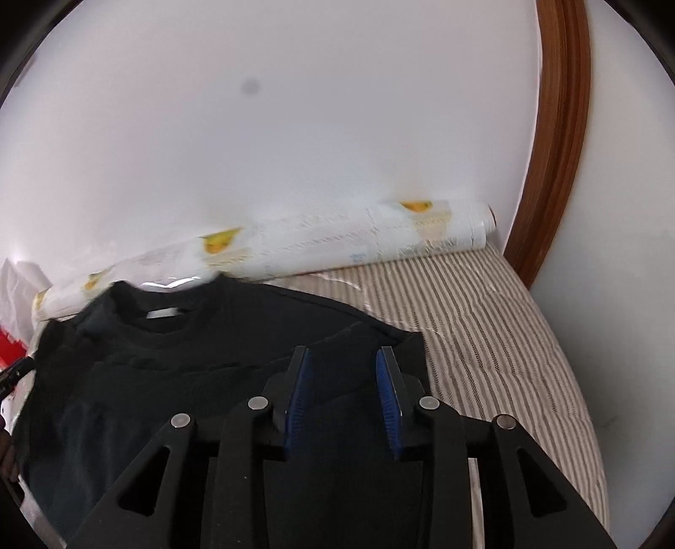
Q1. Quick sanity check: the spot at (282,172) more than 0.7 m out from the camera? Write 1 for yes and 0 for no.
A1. 0

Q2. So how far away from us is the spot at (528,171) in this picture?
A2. It's 0.31 m away.

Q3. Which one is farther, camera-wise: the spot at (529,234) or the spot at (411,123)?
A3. The farther one is the spot at (529,234).

